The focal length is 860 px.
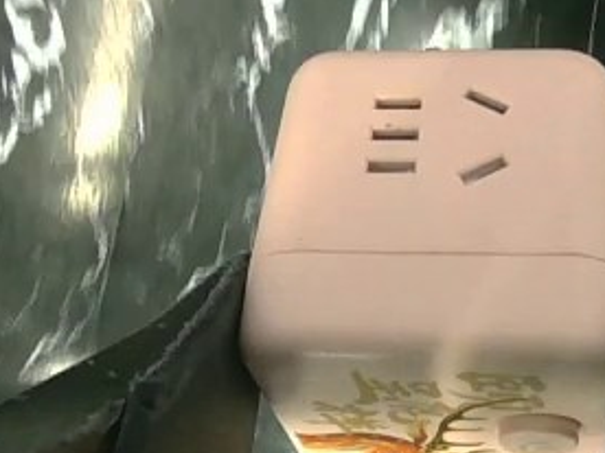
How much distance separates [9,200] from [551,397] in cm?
33.8

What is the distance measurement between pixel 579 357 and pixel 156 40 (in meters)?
0.291

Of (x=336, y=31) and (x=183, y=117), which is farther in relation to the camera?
(x=183, y=117)

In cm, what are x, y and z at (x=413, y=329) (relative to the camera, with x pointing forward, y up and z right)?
(12.0, -1.4, 1.5)

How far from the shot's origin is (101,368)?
10.1 centimetres

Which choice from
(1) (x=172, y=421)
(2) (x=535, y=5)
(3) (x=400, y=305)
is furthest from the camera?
(2) (x=535, y=5)

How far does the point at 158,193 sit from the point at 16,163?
64 millimetres

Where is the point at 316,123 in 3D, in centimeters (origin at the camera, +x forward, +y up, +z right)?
(14.3, 1.7, 0.3)

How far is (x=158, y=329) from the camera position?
0.114 meters

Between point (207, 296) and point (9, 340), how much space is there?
34.9 cm

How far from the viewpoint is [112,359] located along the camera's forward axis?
104 mm

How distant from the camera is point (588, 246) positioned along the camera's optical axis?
12.0 centimetres

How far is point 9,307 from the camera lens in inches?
17.34

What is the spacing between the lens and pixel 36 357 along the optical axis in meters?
0.450

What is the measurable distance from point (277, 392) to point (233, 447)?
0.036ft

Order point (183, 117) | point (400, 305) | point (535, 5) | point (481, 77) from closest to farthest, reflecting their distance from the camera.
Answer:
point (400, 305) → point (481, 77) → point (535, 5) → point (183, 117)

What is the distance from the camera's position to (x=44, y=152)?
40.2cm

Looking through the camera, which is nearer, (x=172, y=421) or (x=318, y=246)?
(x=172, y=421)

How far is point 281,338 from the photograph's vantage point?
0.124 m

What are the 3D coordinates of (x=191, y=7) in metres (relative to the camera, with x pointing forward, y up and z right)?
(0.362, 0.091, -0.045)

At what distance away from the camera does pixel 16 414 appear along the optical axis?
89mm

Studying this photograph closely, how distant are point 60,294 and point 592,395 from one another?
34.7cm

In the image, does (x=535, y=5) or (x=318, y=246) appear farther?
(x=535, y=5)
